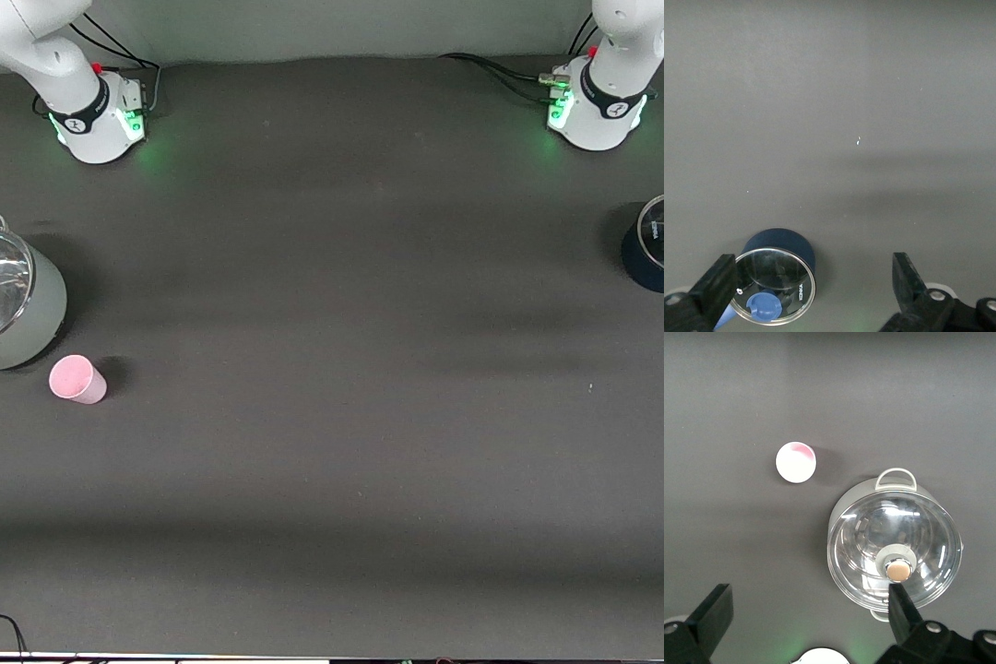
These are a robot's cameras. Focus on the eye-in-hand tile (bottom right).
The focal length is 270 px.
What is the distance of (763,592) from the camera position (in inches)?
26.62

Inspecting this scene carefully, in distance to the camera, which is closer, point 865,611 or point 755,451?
point 755,451

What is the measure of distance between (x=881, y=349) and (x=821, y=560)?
1.555 ft

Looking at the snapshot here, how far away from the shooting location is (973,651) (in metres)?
0.10

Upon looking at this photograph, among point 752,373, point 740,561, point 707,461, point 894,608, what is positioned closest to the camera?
point 894,608

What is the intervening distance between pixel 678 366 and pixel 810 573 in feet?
1.79

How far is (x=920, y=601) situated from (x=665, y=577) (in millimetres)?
625

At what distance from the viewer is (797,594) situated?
673 mm

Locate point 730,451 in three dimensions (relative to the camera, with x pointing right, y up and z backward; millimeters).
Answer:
(-223, 103, -591)

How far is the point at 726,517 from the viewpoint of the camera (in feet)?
2.07

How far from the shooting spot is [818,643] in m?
0.71

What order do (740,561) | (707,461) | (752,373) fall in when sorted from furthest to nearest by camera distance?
(740,561) > (707,461) > (752,373)

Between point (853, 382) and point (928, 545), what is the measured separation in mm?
364

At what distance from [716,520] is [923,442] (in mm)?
500

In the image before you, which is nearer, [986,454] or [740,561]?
[986,454]

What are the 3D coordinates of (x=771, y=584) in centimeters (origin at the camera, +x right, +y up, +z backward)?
(-14.8, -21.7, -66.9)

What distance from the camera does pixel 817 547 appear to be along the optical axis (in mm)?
638

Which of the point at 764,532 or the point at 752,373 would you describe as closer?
the point at 752,373

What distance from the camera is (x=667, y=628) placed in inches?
4.16

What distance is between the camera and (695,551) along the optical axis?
0.66m

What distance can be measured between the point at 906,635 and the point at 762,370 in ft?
1.85

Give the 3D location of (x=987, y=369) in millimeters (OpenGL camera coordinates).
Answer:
(306, 250, -525)

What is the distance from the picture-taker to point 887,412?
21.81 inches
